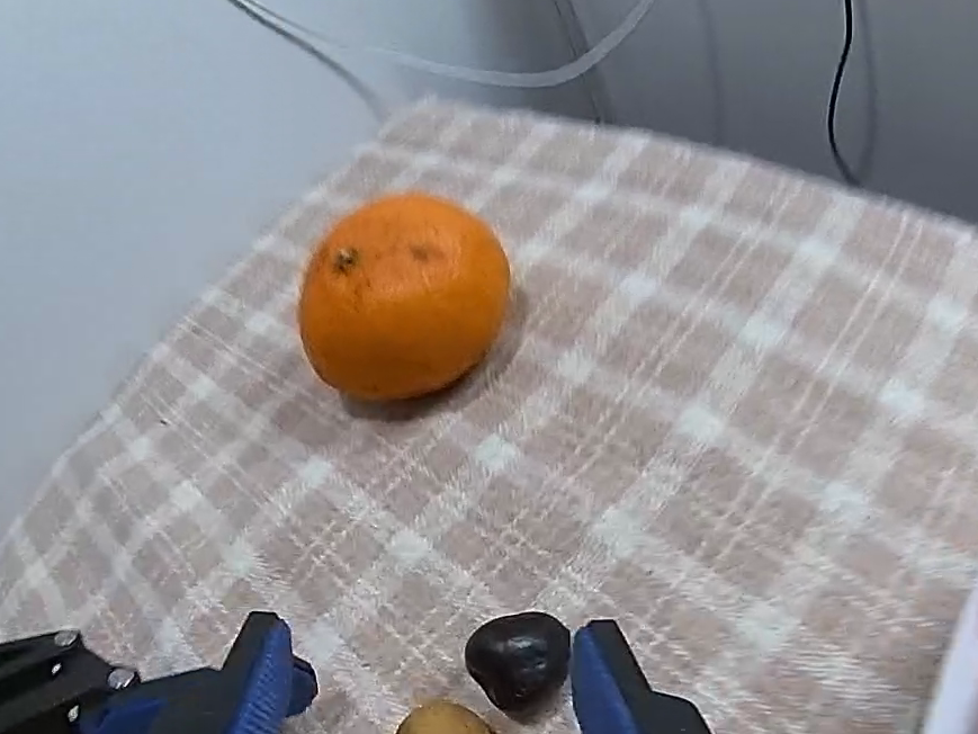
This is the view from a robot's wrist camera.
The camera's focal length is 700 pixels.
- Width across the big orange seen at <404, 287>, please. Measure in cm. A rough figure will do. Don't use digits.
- Seven centimetres.
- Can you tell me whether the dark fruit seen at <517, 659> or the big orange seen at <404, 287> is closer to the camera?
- The dark fruit.
